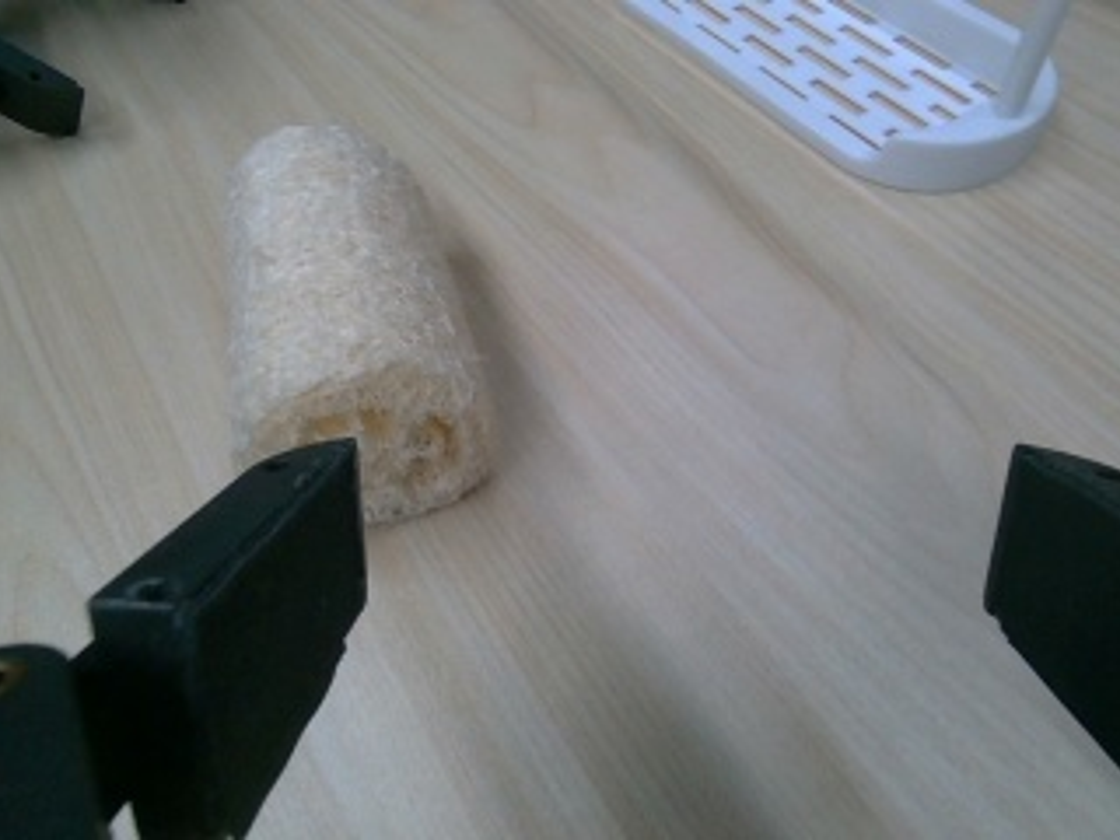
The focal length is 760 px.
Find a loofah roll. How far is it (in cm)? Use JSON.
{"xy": [351, 341], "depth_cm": 13.2}
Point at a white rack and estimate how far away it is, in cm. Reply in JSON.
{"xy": [908, 82], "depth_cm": 23.2}
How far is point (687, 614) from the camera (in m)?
0.15
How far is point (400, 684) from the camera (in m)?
0.15
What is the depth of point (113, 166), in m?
0.24
